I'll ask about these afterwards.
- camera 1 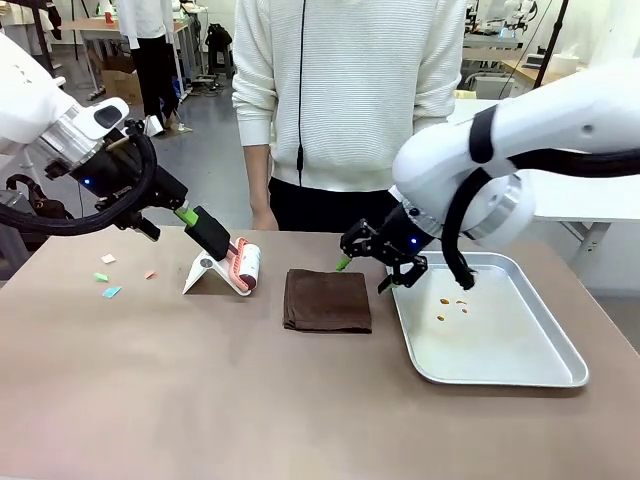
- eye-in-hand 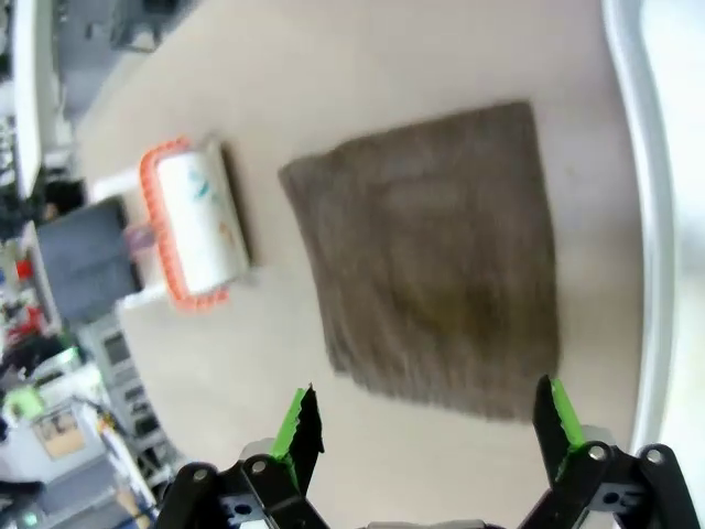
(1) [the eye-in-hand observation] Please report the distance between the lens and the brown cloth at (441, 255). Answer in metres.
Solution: 0.206 meters
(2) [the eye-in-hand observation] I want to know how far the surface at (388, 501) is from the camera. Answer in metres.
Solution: 0.309 meters
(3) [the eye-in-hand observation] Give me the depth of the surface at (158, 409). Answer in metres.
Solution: 0.665 meters
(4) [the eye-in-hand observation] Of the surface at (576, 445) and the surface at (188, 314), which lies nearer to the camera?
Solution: the surface at (576, 445)
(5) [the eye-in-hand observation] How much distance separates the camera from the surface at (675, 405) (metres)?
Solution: 0.146 meters
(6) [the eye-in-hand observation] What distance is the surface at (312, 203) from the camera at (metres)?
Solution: 0.251 meters
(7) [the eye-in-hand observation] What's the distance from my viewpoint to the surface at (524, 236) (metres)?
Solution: 0.177 meters
